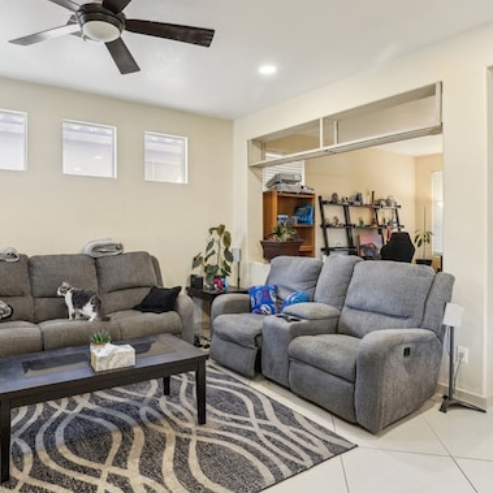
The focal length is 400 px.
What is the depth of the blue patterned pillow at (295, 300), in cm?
373.2
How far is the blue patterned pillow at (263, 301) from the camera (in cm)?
393.3
